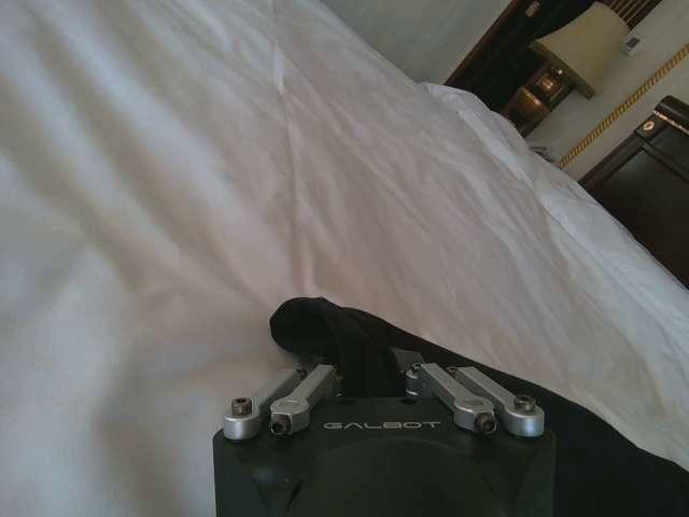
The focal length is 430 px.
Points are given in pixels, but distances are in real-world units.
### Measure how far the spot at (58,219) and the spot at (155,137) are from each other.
About 108 mm apart.

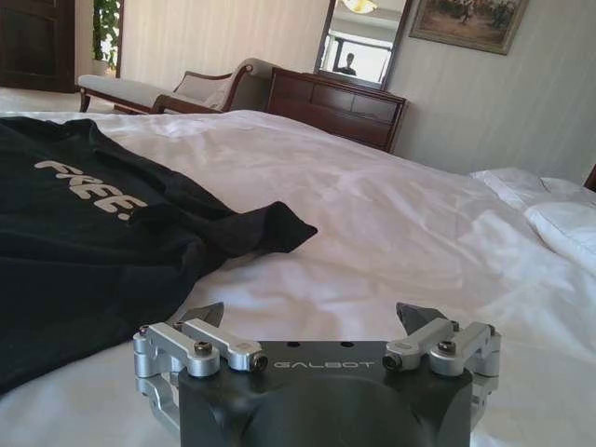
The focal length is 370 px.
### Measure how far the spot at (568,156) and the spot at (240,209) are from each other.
About 3396 mm apart.

